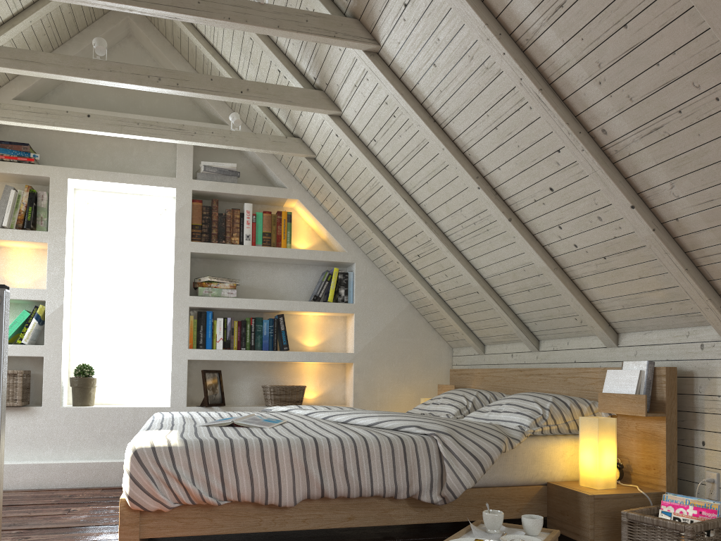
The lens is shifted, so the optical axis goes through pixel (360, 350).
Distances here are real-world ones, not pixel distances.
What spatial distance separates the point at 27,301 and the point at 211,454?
7.59ft

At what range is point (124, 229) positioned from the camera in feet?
13.1

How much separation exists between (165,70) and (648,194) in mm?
2017

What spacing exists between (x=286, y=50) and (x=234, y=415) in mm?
1681

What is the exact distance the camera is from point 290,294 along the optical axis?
4.12 metres

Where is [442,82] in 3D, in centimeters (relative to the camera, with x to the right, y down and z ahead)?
(29, -95, 219)

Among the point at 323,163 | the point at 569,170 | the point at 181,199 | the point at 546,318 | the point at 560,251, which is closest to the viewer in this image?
the point at 569,170

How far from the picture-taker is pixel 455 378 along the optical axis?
388 cm

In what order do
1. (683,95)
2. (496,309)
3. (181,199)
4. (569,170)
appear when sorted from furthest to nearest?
(181,199), (496,309), (569,170), (683,95)

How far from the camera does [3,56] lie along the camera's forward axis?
2.49 m

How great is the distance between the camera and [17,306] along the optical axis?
3.68 m

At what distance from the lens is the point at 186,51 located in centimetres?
368

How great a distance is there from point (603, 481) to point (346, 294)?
2.25 metres

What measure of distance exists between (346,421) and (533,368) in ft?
3.28

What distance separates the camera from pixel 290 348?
4.11 metres

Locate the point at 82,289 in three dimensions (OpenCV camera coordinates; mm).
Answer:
(-1727, -379, 3840)

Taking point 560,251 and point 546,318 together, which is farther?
point 546,318

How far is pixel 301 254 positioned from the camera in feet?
12.9

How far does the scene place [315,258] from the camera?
3.97m

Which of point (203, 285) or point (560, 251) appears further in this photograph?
point (203, 285)

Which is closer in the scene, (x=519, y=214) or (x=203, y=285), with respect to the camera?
(x=519, y=214)

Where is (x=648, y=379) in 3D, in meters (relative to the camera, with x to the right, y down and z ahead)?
(1.03, 0.10, 2.22)

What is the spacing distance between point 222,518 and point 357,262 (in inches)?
93.0
